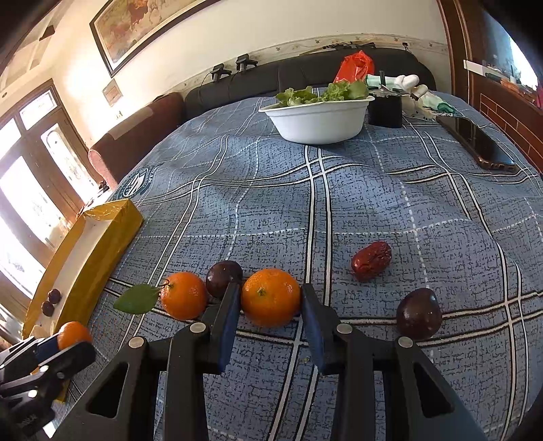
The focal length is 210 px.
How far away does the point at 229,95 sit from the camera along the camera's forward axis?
3.973 ft

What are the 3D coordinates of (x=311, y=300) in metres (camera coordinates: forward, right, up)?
(0.100, 0.022, -0.033)

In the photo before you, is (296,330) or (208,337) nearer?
(208,337)

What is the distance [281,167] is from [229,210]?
8.0cm

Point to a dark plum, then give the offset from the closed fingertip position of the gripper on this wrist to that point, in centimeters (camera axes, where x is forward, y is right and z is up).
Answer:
(419, 313), offset (-4.7, 7.8, -0.5)

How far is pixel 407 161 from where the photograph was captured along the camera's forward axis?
0.577 ft

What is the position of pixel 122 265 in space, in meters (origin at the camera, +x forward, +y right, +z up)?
(0.216, -0.186, -0.039)

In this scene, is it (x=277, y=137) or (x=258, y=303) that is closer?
(x=258, y=303)

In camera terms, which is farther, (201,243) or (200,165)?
(200,165)

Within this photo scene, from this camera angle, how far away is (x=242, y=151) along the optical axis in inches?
11.00

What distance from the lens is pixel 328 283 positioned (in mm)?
130

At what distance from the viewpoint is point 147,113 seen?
3.894ft

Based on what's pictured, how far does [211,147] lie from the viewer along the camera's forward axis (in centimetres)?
34.6

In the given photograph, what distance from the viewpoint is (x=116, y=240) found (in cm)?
21.8

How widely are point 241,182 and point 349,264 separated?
0.515ft

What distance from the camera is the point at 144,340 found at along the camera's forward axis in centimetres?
6.5

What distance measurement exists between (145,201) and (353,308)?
346 millimetres

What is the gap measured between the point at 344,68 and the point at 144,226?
103.6 cm
